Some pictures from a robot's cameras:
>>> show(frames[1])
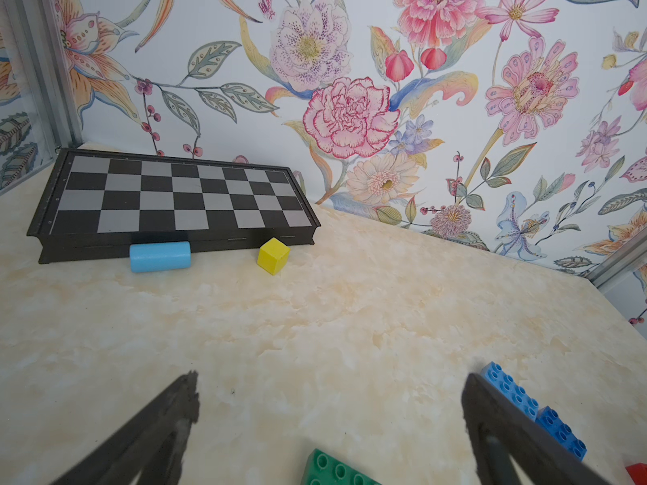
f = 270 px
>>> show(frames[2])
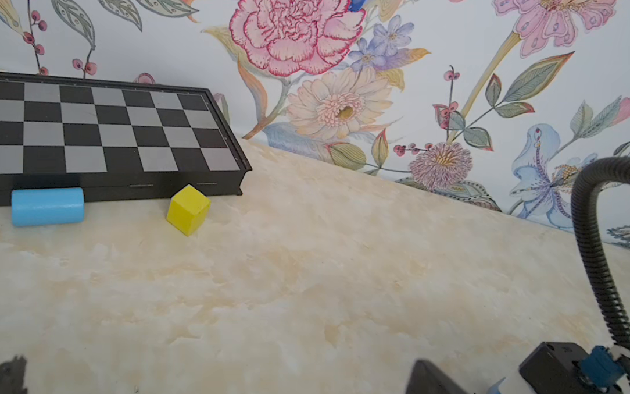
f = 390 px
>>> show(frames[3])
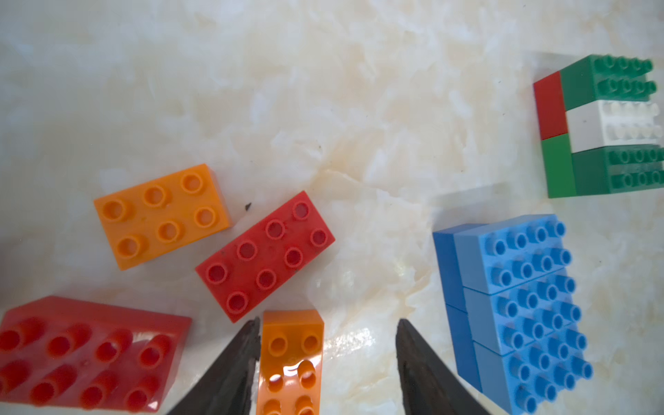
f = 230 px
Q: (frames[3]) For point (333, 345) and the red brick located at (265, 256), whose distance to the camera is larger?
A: point (333, 345)
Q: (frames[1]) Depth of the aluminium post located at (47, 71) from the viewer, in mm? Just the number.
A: 386
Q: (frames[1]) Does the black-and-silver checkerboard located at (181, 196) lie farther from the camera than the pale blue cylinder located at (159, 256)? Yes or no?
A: yes
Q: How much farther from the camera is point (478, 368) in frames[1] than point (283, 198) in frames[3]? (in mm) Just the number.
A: 220
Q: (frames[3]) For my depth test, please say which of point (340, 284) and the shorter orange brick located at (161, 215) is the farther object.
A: point (340, 284)
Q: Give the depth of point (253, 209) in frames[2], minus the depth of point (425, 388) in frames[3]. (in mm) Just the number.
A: 371
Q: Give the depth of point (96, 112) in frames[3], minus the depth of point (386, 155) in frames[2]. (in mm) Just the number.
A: -504
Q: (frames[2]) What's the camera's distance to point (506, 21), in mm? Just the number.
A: 524
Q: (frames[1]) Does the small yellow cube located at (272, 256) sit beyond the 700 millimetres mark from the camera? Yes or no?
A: no
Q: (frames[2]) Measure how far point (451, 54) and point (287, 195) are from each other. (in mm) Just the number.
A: 267
